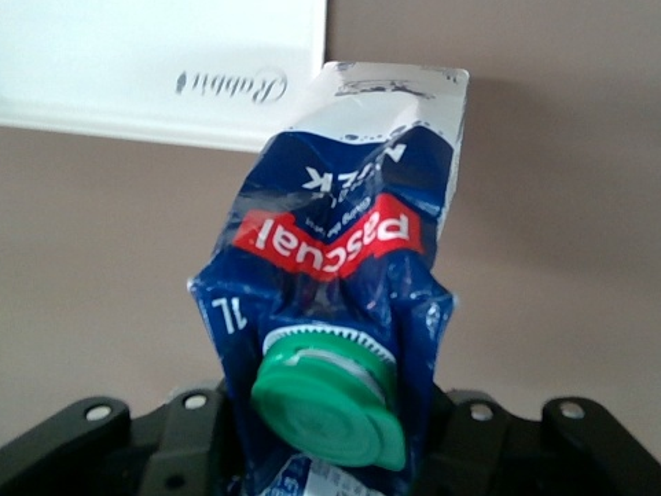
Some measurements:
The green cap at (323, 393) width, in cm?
3.1 centimetres
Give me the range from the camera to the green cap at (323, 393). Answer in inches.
4.1 inches
